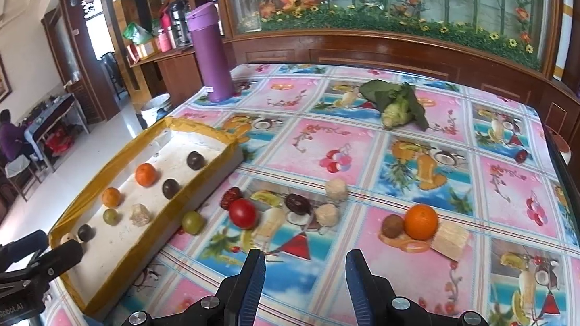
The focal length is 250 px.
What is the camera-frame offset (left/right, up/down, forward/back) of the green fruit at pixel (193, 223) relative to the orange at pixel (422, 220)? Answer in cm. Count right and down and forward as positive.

-22.7, 0.9, 4.1

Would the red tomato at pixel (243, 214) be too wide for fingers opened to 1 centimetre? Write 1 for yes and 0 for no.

1

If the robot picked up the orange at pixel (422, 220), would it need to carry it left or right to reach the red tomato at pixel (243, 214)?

left

